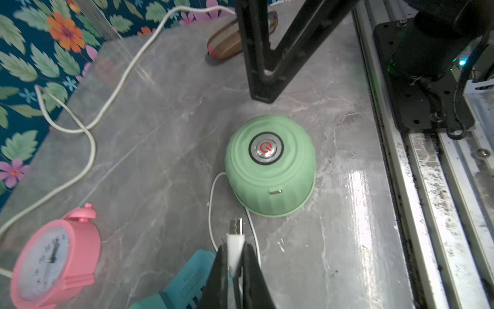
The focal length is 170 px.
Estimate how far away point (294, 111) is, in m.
0.291
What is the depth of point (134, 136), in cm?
36.8
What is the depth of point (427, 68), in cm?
21.6
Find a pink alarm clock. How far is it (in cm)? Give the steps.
Pixel: (57, 261)
Edge pixels: (38, 230), (77, 294)
Span in pixels = √((77 − 38)² + (294 − 230)²) = 75 px
Physical span ≈ 11.6 cm
Depth = focal length × physical span / span in pixels = 170 × 11.6 / 75 = 26.3 cm
